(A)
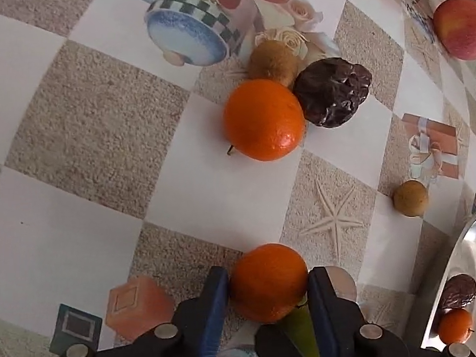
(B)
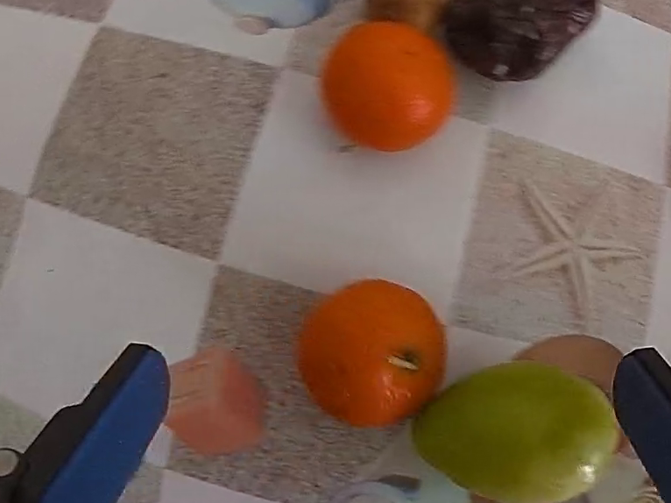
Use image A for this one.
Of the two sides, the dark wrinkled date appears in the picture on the right.
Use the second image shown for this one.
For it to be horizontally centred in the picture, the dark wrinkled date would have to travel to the left.
